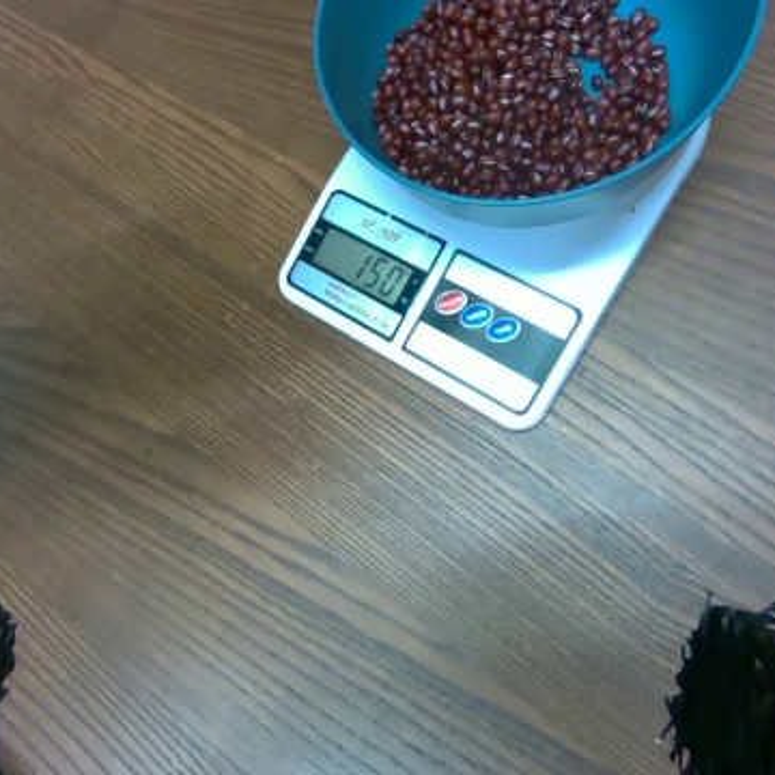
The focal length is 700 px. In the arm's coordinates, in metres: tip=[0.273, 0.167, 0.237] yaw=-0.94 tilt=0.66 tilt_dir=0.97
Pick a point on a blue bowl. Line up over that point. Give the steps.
Blue bowl: pixel (351, 46)
Where the gripper would land: (485, 556)
Offset right in the picture ≈ -0.046 m
Offset up in the picture ≈ 0.223 m
Picture right, in the arm's axes = (cos(yaw), sin(yaw)) = (cos(-0.94), sin(-0.94)) = (0.590, -0.808)
Picture up, in the arm's axes = (-sin(yaw), cos(yaw)) = (0.808, 0.590)
Move = offset right · picture right + offset up · picture up = -0.046 · (0.590, -0.808) + 0.223 · (0.808, 0.590) = (0.153, 0.169) m
Target = tip + move = (0.273, 0.167) + (0.153, 0.169) = (0.426, 0.336) m
Length of the move = √(0.153² + 0.169²) = 0.228 m
Lined up before the move (within 0.02 m)? 0.228 ≥ 0.02, so no
